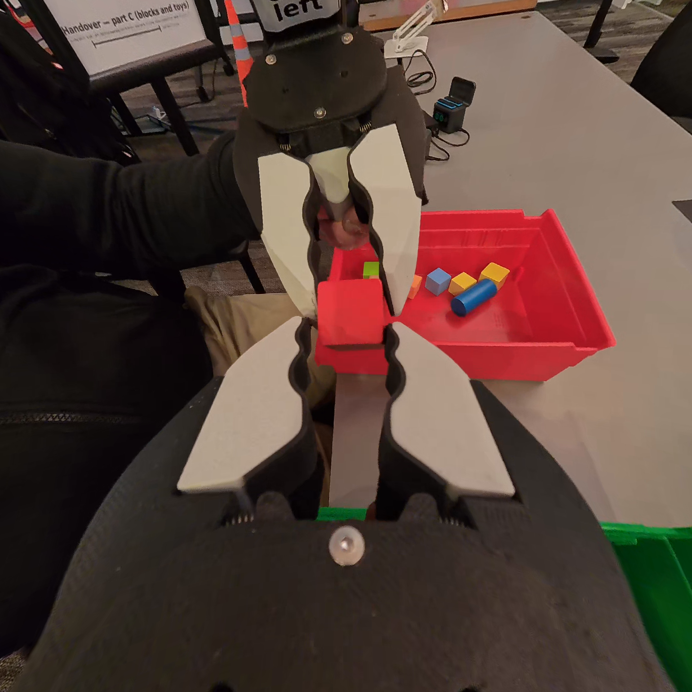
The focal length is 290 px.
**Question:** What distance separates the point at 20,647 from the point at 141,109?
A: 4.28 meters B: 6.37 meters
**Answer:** A: 4.28 meters

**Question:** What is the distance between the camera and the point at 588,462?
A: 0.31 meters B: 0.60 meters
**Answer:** A: 0.31 meters

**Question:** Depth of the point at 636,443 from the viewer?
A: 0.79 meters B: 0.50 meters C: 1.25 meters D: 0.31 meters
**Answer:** D: 0.31 meters

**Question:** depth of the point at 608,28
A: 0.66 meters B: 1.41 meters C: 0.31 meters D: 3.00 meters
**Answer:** D: 3.00 meters

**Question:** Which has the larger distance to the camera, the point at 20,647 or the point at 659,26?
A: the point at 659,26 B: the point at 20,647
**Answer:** A: the point at 659,26

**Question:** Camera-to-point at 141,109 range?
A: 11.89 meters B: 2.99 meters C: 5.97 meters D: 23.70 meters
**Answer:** B: 2.99 meters

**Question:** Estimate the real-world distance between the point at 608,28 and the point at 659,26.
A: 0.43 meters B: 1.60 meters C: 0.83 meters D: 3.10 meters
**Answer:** A: 0.43 meters

